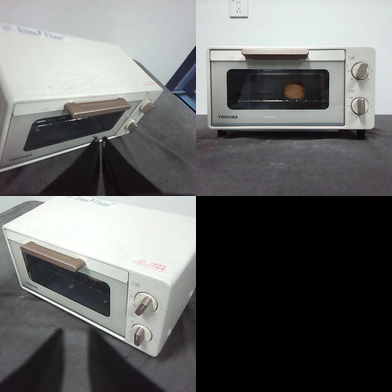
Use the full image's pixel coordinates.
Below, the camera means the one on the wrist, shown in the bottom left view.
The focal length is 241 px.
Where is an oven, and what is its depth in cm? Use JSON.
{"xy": [124, 231], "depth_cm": 44.8}
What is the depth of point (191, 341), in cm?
48.9
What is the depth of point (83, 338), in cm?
51.8
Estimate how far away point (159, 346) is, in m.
0.422
